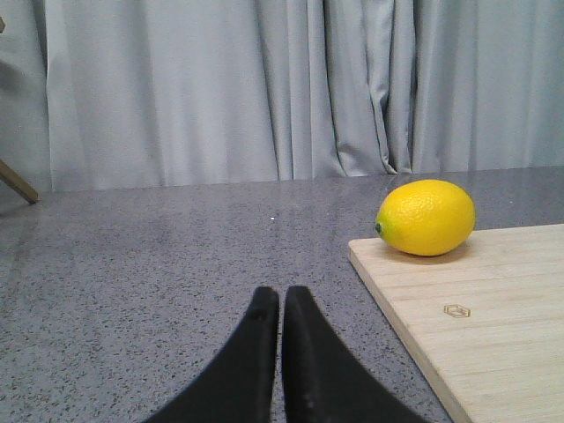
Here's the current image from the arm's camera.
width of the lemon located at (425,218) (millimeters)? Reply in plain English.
For the lemon located at (425,218), the width is 81 mm.
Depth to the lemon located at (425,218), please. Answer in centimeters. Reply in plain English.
From where the picture was taken, the lemon located at (425,218) is about 35.2 cm away.
